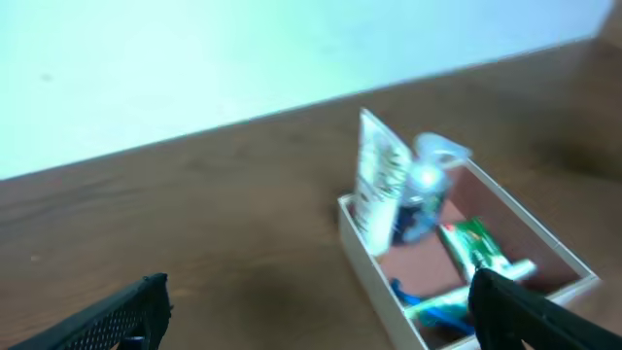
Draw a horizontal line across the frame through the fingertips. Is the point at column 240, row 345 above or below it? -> below
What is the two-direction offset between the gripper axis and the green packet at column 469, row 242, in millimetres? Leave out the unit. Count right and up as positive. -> 202, -184
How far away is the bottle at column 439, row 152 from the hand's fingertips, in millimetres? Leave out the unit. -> 281
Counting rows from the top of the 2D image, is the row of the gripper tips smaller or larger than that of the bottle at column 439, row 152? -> larger
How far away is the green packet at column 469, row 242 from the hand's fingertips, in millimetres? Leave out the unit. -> 374
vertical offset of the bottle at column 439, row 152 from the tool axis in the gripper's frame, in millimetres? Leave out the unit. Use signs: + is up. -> -52
